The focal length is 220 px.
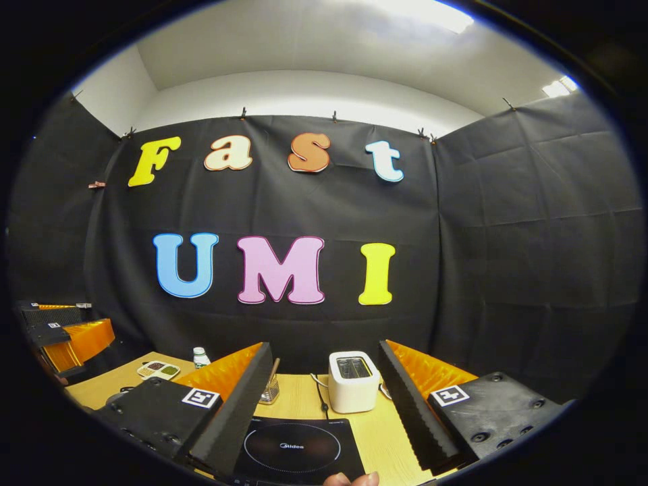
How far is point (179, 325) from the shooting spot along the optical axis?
768 mm

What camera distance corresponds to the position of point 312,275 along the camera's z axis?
3.068ft

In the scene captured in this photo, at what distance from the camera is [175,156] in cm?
87.8

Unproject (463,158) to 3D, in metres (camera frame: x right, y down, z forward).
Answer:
(0.812, -0.568, 0.990)

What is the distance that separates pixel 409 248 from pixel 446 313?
432 millimetres

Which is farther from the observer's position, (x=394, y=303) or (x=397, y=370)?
(x=394, y=303)

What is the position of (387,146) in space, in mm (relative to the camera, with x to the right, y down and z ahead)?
(386, -677, 1175)

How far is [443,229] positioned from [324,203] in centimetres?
67.8

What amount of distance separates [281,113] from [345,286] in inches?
46.78

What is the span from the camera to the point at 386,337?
0.91 m

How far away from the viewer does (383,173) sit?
1.12 meters

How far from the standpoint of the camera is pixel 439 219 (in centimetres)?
110.5

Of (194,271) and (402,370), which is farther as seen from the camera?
(194,271)

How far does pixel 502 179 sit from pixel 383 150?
28.07 inches

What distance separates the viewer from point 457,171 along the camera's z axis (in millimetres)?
1035

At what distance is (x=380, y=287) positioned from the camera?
3.152 feet

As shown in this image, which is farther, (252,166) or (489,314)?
(252,166)

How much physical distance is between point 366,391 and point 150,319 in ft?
3.16

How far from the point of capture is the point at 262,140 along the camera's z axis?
999mm

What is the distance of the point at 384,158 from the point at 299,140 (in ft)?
1.64

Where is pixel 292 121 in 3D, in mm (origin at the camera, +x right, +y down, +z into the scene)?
(-180, -793, 1065)

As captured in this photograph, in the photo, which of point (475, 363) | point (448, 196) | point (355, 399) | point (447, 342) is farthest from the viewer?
point (448, 196)

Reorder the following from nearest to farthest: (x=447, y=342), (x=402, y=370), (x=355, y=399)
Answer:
(x=402, y=370) → (x=355, y=399) → (x=447, y=342)
